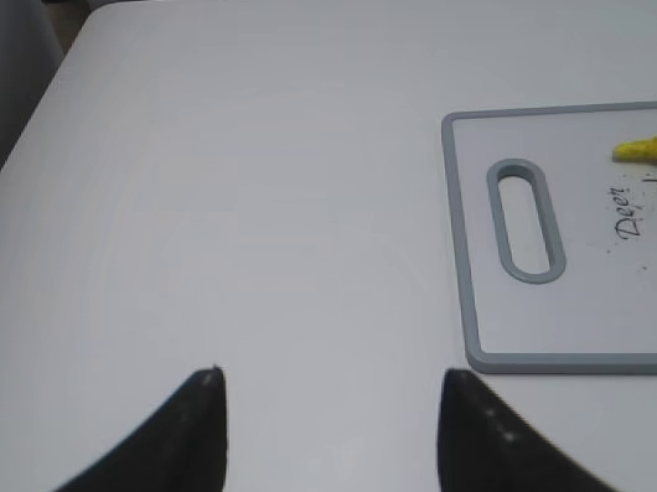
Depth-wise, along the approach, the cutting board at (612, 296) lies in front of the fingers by 24.2 centimeters.
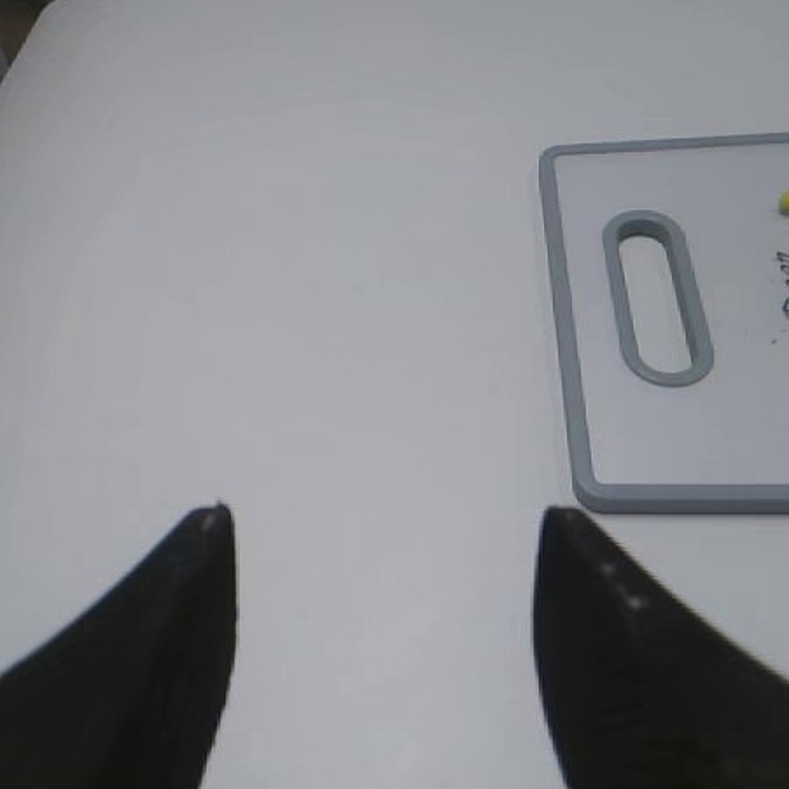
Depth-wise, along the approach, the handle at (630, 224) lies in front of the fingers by 34.7 centimeters.
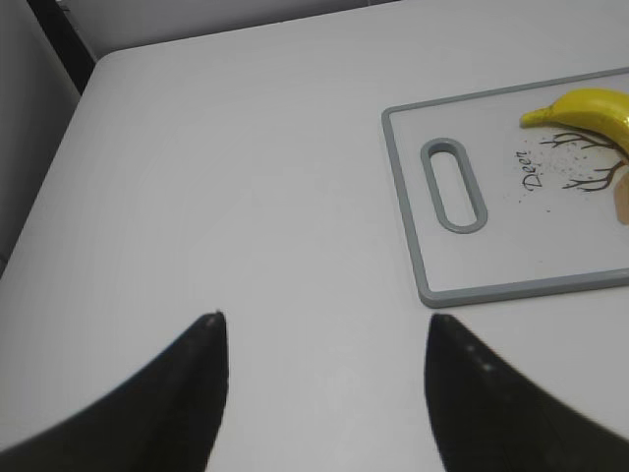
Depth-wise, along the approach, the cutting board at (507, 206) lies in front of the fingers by 28.1 centimeters.
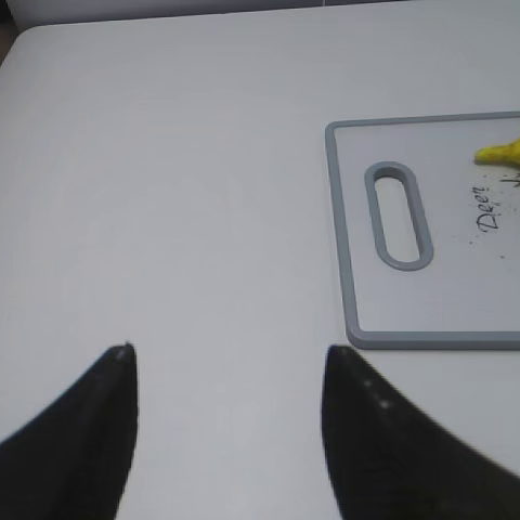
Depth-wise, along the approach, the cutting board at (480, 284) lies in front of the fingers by 24.0 centimeters.
